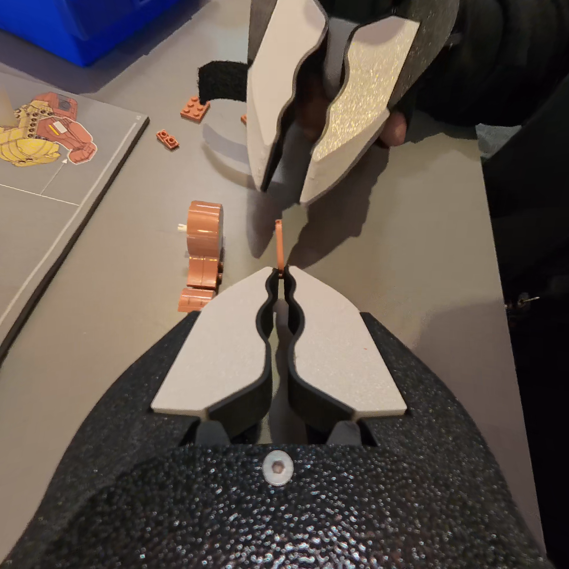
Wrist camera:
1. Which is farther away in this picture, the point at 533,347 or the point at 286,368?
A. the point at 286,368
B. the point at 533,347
B
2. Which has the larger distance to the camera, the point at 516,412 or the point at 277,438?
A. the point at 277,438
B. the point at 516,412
B
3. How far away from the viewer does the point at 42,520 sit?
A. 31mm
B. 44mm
B
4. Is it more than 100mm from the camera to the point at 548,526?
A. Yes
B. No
A
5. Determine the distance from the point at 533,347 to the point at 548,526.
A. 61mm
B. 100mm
B
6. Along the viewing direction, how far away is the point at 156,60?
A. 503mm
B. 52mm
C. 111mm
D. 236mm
D
